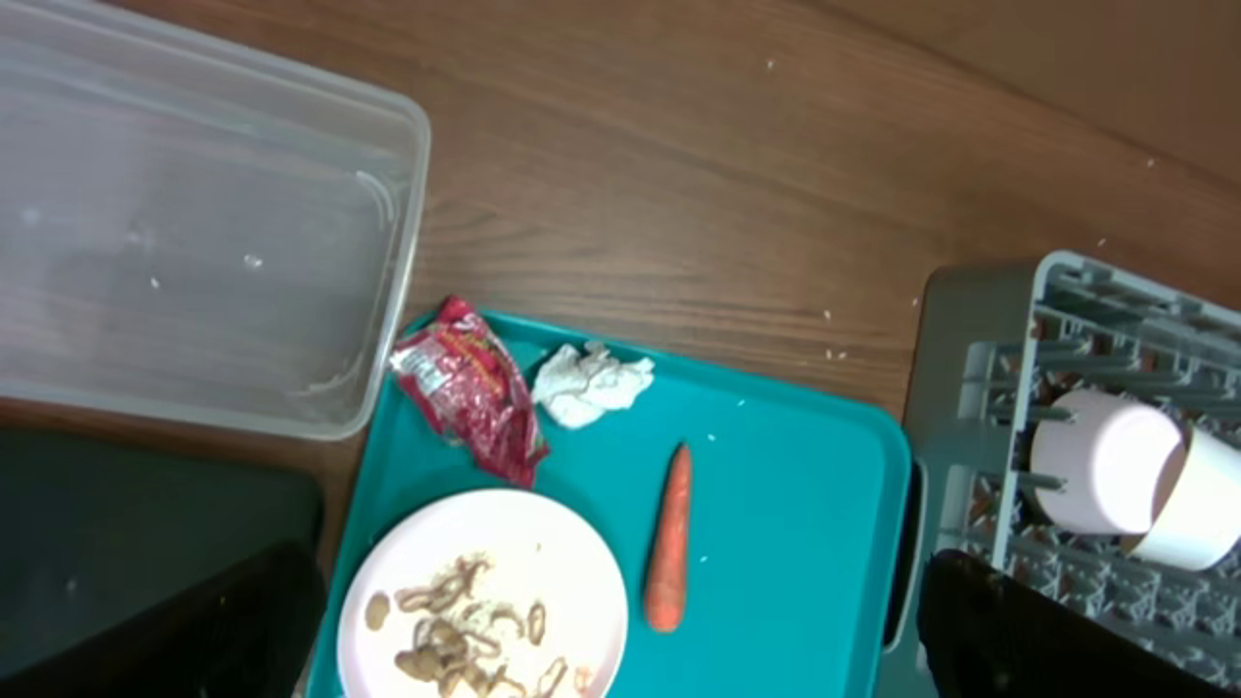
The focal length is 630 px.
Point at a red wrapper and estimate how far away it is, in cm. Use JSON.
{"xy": [458, 377], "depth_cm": 41.1}
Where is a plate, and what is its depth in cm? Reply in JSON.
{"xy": [510, 530], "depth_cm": 42.7}
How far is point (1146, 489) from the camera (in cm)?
47.6
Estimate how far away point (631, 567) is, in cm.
45.7
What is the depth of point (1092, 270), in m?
0.47
